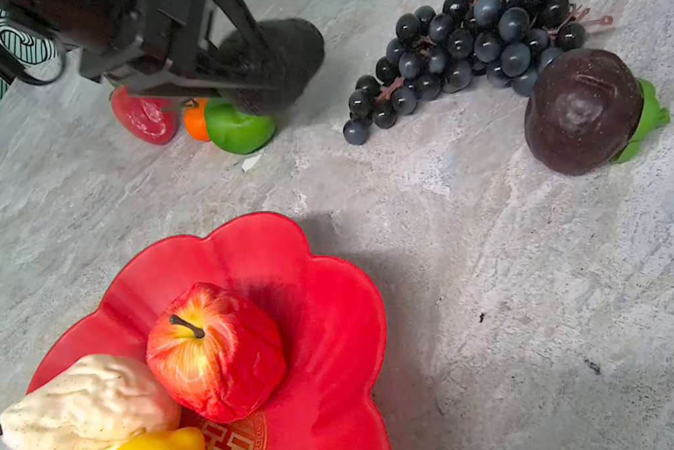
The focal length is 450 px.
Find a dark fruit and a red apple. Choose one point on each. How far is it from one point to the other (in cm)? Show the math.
Dark fruit: pixel (357, 129), depth ≈ 34.2 cm
Red apple: pixel (215, 350), depth ≈ 22.8 cm
Difference in the image plane ≈ 16.0 cm
Depth difference = 34.2 − 22.8 = 11.4 cm
Total distance = √(difference in the image plane² + depth difference²) = √(16.0² + 11.4²) = 19.6 cm
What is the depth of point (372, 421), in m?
0.195
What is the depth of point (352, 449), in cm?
21.8
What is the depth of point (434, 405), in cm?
24.0
